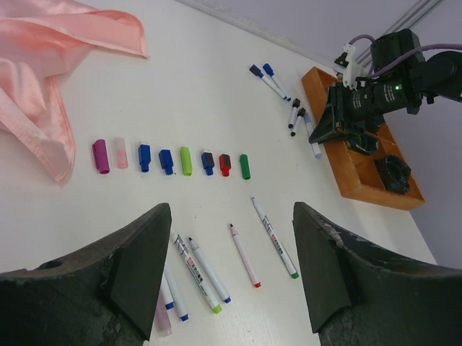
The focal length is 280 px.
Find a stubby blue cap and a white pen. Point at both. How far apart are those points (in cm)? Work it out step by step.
Stubby blue cap: pixel (267, 68), depth ~ 65.2 cm
White pen: pixel (279, 246), depth ~ 40.5 cm
Offset in the image plane ~ 35.0 cm
Depth offset = 65.2 - 40.5 = 24.7 cm
Distance = sqrt(offset in the image plane**2 + depth offset**2) = sqrt(35.0**2 + 24.7**2) = 42.8 cm
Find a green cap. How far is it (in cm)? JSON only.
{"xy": [185, 154], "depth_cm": 38.9}
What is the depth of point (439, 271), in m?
0.057
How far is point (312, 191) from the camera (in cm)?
52.6
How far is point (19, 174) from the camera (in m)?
0.274
